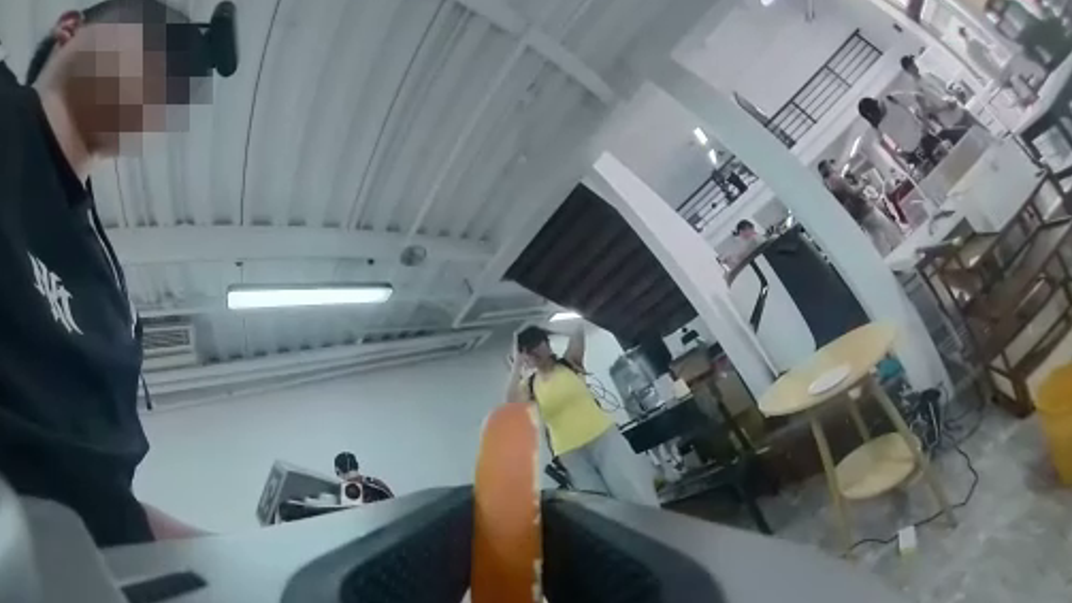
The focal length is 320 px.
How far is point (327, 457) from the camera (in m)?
2.344
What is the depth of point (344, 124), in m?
1.283
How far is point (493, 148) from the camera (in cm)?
181.9
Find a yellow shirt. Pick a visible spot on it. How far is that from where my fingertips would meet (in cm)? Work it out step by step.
Where the fingertips would meet: pixel (488, 486), depth ≈ 10.7 cm
Yellow shirt: pixel (574, 420), depth ≈ 139.3 cm
Forward = object depth - fingertip depth = 139.3 - 10.7 = 128.6 cm
Right of the fingertips ≈ 29.8 cm
Down from the fingertips ≈ 33.0 cm
Straight-line distance = sqrt(forward^2 + right^2 + down^2) = sqrt(128.6^2 + 29.8^2 + 33.0^2) = 136.1 cm
